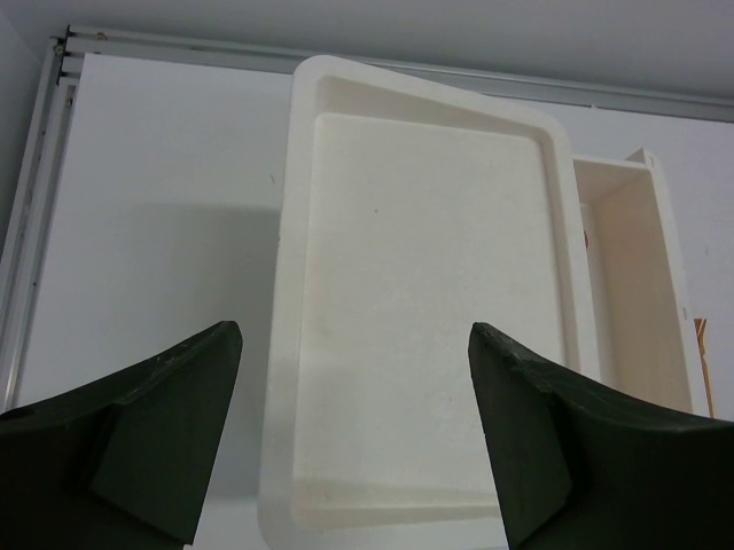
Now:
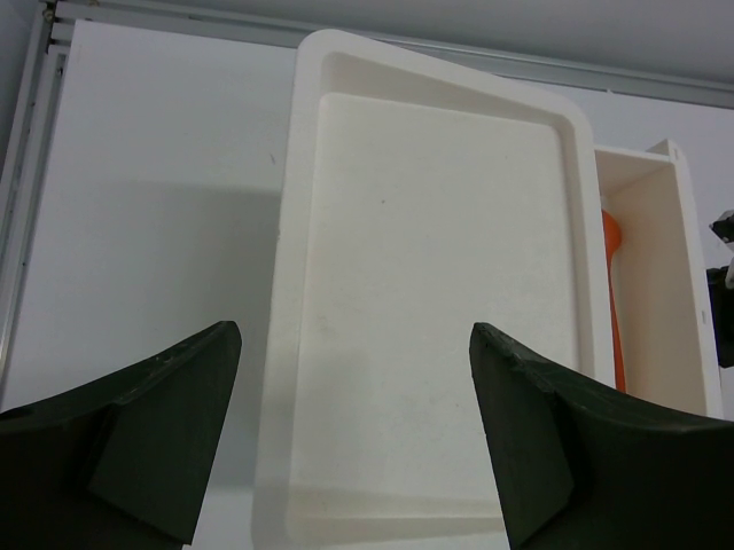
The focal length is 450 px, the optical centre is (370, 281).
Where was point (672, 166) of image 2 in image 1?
[648, 173]
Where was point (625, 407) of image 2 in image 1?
on the gripper
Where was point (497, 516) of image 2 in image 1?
[492, 505]
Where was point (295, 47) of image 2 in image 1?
[291, 73]
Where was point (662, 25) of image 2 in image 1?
[639, 44]
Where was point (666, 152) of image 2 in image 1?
[643, 160]
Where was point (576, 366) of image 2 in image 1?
[564, 361]
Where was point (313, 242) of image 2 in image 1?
[311, 250]
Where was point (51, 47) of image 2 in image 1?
[61, 79]
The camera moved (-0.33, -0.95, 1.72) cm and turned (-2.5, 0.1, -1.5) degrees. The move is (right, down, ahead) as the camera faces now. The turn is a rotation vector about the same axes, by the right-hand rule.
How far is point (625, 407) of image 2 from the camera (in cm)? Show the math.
Same point in image 1: it moves with the camera, so can't triangulate
Estimated depth ~ 7.6 cm
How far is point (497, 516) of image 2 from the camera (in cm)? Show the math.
Same point in image 1: (492, 505)
Lens distortion: small
Corrected for the turn = (492, 505) rotated by (2.5, -0.1, 1.5) degrees = (483, 484)
Parallax in y = 484 - 516 = -32 px
Pixels from centre = 484 - 281 = 203 px
Depth = (focal length * move down - pixels from centre * move ahead) / parallax = (450 * (-0.95) - 203 * 1.72) / (-32) = (-427.5 - 349.16) / (-32) = -776.66 / (-32) = 24.3 cm
